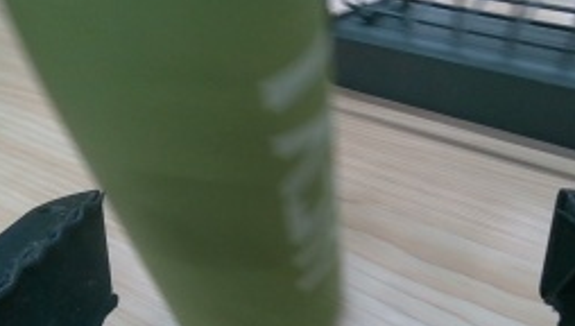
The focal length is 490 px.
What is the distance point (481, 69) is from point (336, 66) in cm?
8.8

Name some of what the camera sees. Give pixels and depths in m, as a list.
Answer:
- bottle (191, 123): 0.103 m

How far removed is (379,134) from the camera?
0.924 feet

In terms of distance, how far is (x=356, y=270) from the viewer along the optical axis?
22.1 centimetres

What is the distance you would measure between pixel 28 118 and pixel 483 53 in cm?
29.2

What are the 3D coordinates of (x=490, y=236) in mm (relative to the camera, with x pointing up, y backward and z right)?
(-34, -225, 93)

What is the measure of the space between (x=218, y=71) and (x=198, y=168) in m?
0.025

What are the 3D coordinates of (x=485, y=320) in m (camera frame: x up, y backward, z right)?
(-0.064, -0.197, 0.080)

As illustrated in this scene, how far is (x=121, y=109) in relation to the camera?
0.332 feet

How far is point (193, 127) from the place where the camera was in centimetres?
10.4

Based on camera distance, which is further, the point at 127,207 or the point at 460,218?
the point at 460,218

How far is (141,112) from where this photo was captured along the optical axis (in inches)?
3.98

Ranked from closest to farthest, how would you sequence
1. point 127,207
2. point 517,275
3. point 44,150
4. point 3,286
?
point 3,286 → point 127,207 → point 517,275 → point 44,150

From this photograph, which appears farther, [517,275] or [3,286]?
[517,275]

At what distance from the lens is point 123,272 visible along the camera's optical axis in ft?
0.774

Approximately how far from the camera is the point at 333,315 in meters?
0.192

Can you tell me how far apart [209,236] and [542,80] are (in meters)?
0.194

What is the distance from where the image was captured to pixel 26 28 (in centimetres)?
9.8
